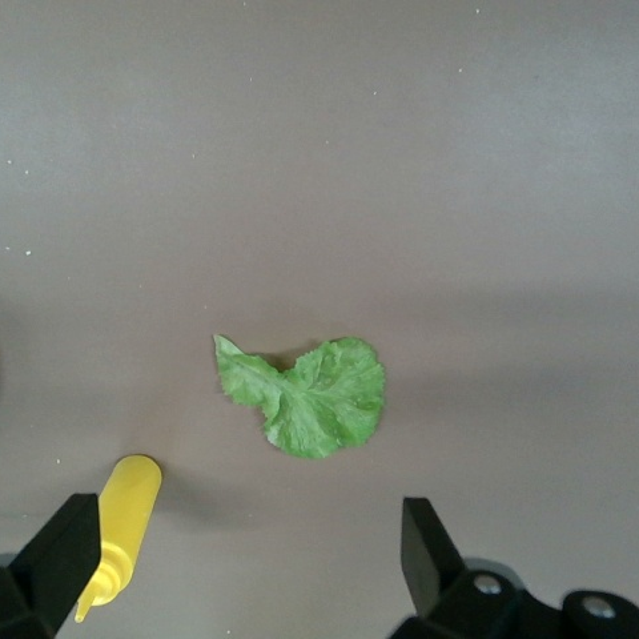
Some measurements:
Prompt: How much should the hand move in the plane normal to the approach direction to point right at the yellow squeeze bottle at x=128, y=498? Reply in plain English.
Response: In the gripper frame, pointing the fingers straight at the yellow squeeze bottle at x=128, y=498 calls for a shift of 12.3 cm left and 12.1 cm down.

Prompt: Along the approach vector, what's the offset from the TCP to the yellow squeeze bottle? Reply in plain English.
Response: The along-axis distance from the fingertips to the yellow squeeze bottle works out to 26.0 cm.

